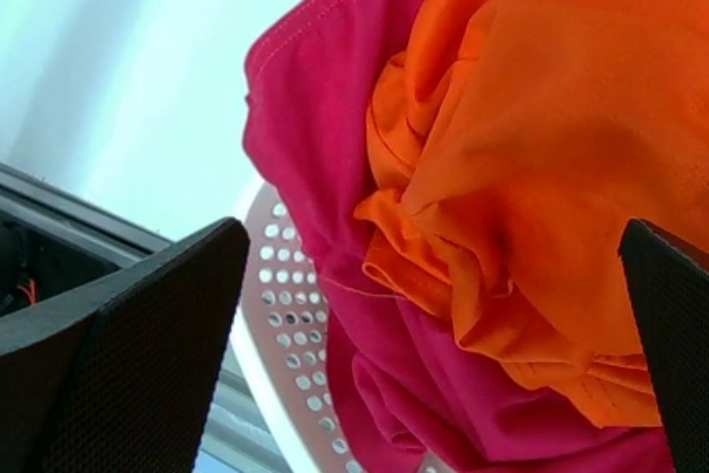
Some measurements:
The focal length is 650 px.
Left of the end effector or right of it, where's the point @ <648, 57>? Tell me briefly.
Answer: Right for the point @ <648, 57>.
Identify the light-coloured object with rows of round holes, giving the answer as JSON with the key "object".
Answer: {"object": "basket"}
how much further does the gripper need to advance to be level with the point @ <648, 57>
Tell me briefly.
Answer: Something like 0.053m.
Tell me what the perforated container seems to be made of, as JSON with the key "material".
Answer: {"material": "plastic"}
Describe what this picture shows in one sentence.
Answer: Two dark gripper fingers are held over crumpled orange and magenta cloth, which lies in a light-coloured basket with round holes, beside a pale surface.
